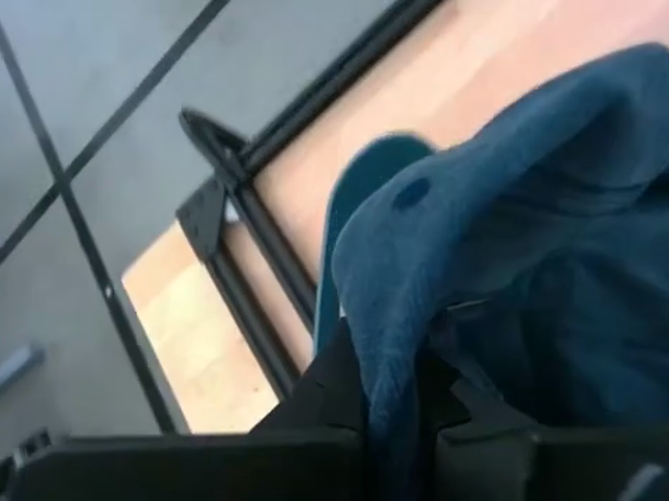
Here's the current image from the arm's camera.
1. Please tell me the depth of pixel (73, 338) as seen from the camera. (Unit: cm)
About 170.0cm from the camera.
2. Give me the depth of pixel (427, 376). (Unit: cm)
I'd say 7.3cm.
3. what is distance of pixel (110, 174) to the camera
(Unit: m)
Around 1.689m.
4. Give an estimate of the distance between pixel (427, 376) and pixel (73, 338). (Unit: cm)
Somewhere around 195.2cm.
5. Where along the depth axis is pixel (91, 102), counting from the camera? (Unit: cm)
Roughly 177.4cm from the viewpoint.
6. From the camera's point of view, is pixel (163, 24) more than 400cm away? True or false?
false
